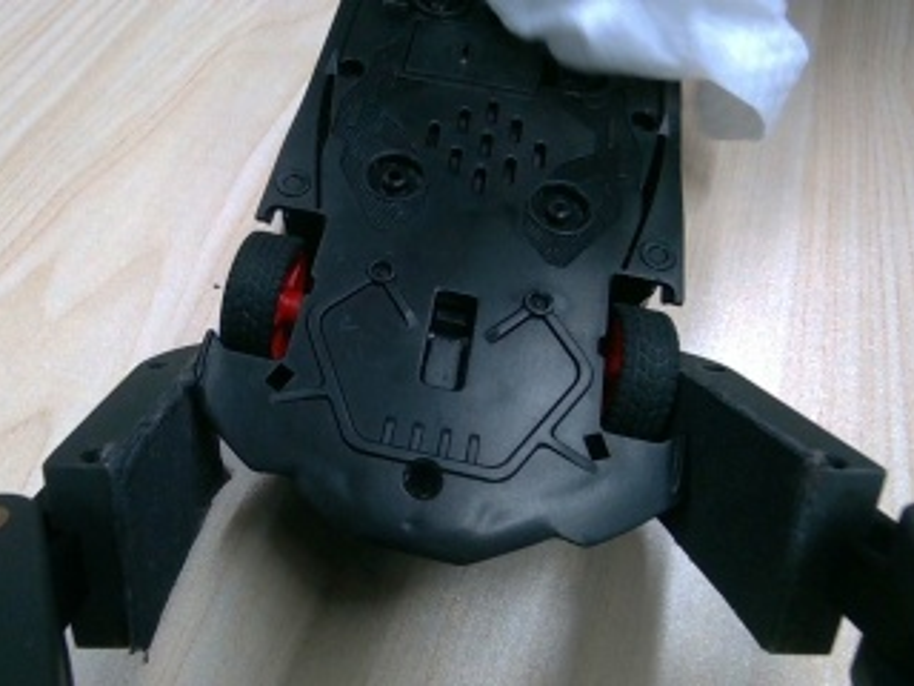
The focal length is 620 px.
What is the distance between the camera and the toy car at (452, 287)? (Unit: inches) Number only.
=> 3.2
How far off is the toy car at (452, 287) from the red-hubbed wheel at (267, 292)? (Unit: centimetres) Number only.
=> 2.5
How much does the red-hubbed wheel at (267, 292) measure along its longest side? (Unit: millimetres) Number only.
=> 16
